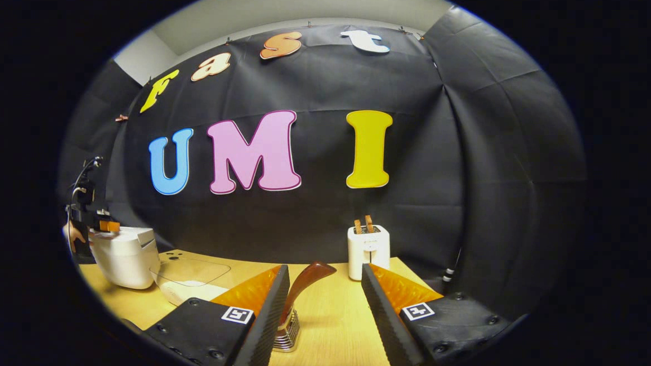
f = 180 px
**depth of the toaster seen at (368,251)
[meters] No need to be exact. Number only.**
0.44

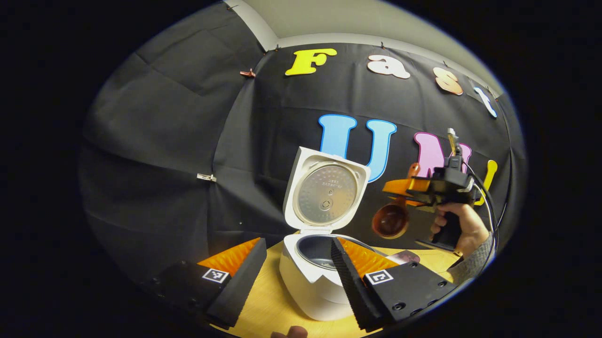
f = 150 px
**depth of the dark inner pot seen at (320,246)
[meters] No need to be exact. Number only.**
0.40

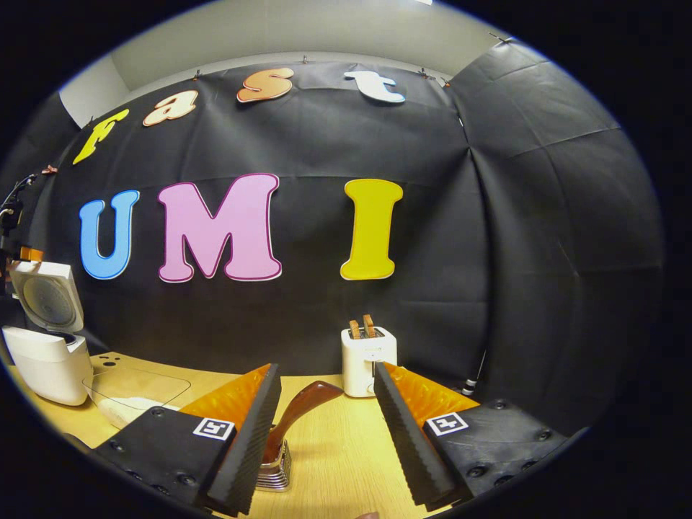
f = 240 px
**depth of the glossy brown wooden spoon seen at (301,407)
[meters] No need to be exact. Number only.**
0.17

